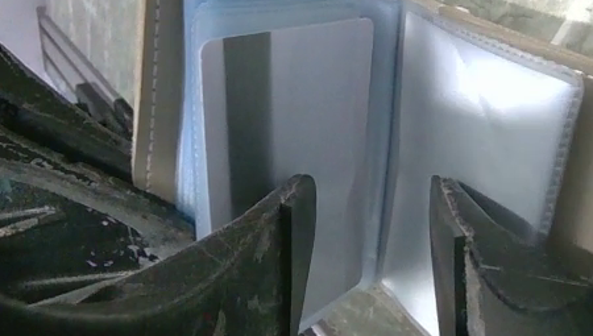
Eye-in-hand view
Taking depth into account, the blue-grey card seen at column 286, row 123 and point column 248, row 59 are 1.9 centimeters apart.
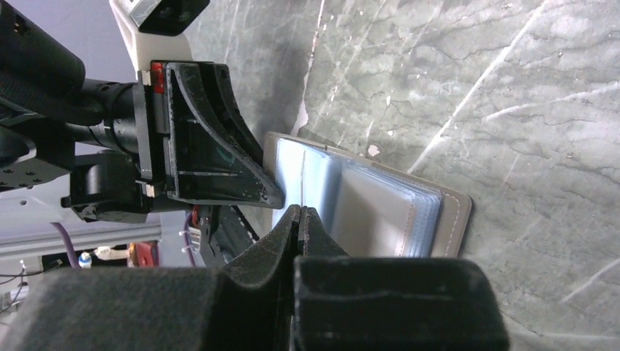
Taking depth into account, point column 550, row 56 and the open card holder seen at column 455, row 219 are 7.0 centimeters apart.
